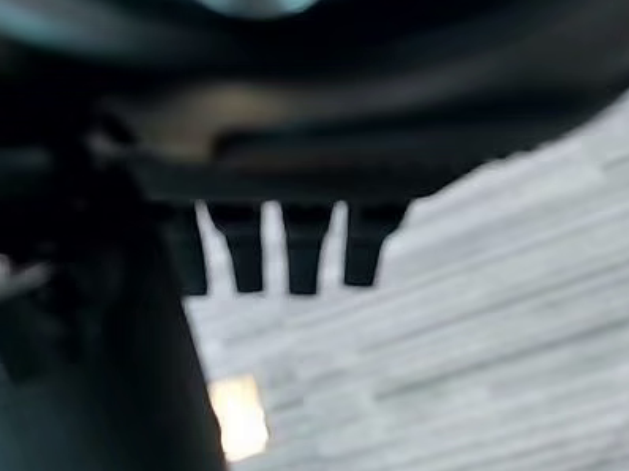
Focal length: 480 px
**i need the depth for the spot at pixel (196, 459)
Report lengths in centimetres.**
6.1 centimetres

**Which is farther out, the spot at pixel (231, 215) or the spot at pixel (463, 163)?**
the spot at pixel (231, 215)

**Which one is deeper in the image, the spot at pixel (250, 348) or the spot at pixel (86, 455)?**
the spot at pixel (250, 348)

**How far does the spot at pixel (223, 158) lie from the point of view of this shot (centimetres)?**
6.2 centimetres

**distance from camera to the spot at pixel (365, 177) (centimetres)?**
7.2 centimetres

